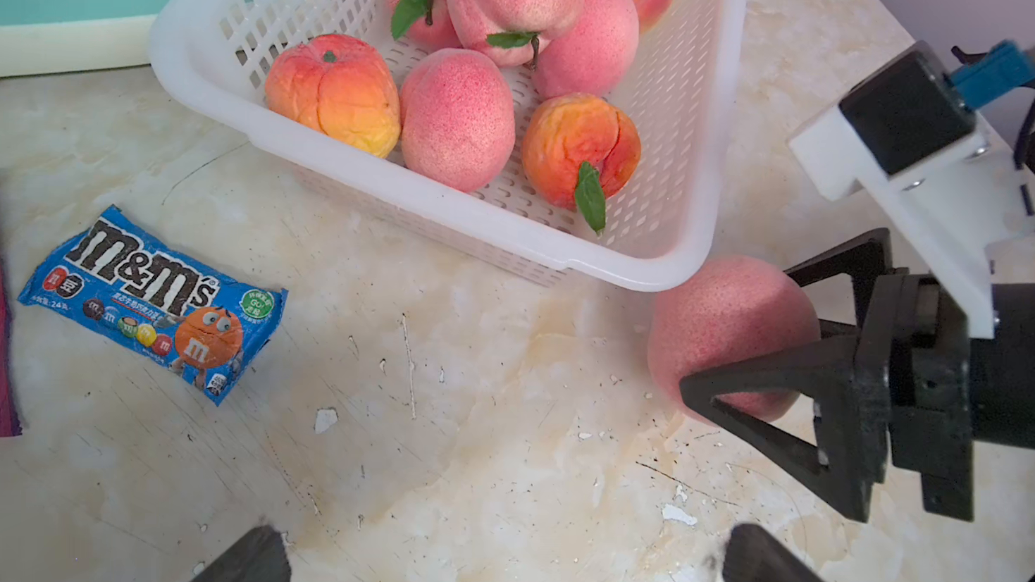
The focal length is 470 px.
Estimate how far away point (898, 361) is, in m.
0.164
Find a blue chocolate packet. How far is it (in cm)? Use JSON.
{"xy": [196, 320], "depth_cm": 24.1}
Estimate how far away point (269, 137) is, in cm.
19.1
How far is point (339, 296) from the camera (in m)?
0.279
